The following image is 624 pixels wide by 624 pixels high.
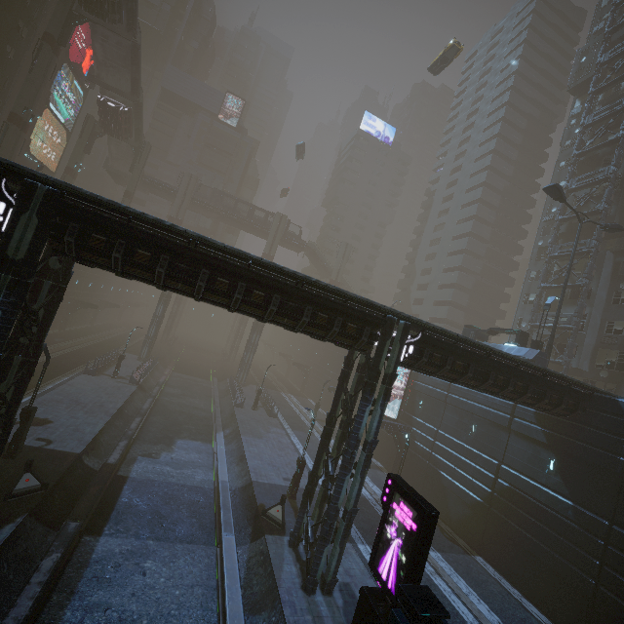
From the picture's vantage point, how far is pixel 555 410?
16938mm

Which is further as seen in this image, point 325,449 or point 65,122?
point 65,122

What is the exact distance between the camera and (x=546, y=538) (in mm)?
17156

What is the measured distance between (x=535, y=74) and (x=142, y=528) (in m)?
81.3

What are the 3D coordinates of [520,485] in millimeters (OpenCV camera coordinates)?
(12823, 10660, 19219)

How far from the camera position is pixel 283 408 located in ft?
137

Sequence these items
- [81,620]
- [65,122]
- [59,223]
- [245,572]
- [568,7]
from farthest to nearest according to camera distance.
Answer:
[568,7], [65,122], [245,572], [81,620], [59,223]

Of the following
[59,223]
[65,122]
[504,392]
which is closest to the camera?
[59,223]

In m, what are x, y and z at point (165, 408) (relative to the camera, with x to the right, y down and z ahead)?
(-14.72, 9.63, 31.30)

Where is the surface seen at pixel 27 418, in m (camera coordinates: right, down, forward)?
(-13.96, 5.25, 15.33)

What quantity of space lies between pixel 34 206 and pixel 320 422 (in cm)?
3652

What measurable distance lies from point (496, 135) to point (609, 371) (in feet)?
144

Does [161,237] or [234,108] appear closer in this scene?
[161,237]

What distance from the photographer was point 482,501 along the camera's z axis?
21.1 meters

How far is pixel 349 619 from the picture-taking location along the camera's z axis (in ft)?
40.3

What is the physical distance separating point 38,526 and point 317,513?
1190cm

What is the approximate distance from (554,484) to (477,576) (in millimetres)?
6877

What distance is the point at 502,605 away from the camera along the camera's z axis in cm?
1600

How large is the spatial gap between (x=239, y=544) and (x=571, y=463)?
18493 mm

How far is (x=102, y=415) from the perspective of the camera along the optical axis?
74.9 ft

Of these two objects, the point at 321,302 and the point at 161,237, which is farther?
the point at 321,302

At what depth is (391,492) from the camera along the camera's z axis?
1145 cm

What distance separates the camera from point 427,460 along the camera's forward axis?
1047 inches
